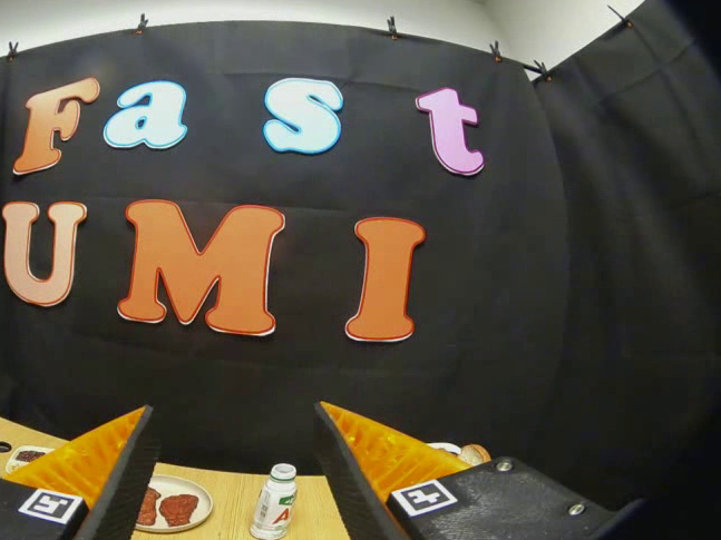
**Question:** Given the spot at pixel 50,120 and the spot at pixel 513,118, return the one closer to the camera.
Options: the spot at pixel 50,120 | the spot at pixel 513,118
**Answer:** the spot at pixel 50,120

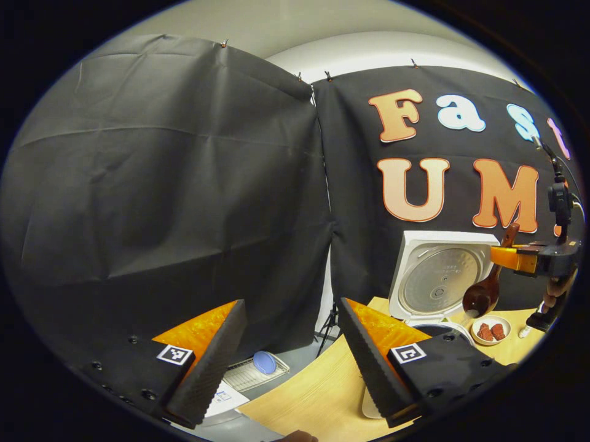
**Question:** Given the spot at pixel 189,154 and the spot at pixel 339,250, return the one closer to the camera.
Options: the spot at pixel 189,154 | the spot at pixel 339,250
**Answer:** the spot at pixel 189,154

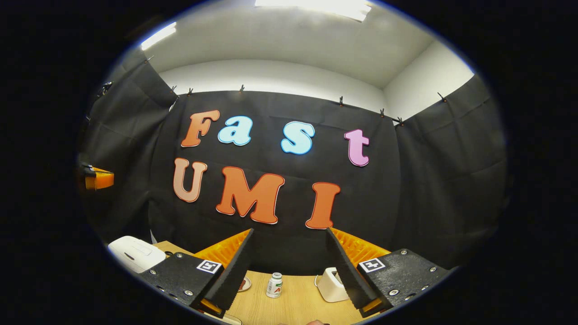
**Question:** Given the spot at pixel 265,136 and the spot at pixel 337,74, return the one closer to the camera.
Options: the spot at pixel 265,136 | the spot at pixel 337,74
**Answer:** the spot at pixel 265,136

